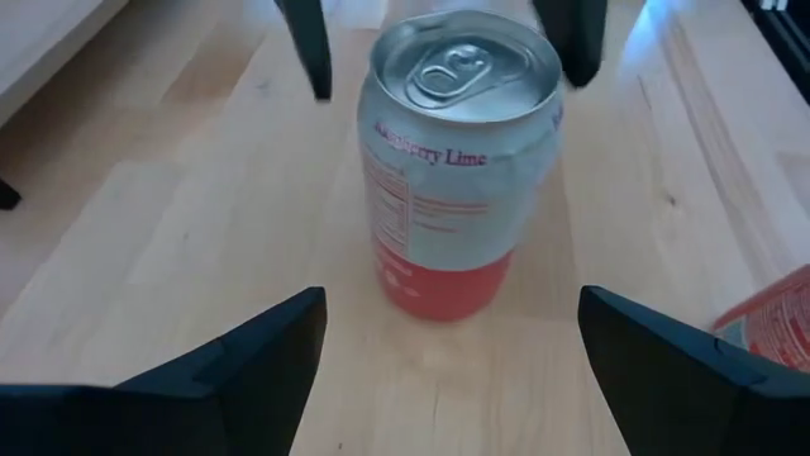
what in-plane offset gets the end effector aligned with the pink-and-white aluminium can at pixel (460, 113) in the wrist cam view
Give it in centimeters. 0.4cm right, 4.8cm up
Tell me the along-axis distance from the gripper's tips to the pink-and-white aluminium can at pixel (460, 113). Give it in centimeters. 1.7cm
